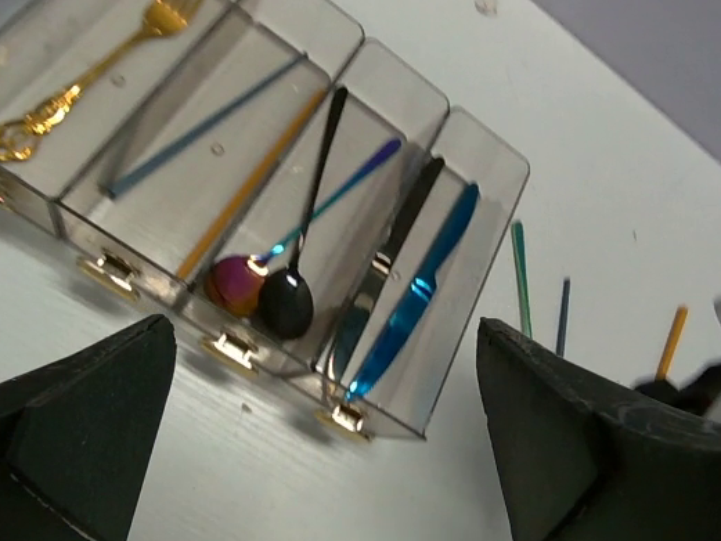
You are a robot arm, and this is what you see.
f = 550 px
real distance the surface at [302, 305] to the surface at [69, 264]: 5.6 inches.
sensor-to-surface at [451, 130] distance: 16.4 inches.
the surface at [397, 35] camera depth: 18.6 inches.
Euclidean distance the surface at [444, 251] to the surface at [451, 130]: 3.6 inches.
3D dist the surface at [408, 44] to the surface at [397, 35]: 0.5 inches.
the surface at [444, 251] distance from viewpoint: 16.9 inches.
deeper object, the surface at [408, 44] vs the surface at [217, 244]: The surface at [408, 44].
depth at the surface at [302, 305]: 13.9 inches.
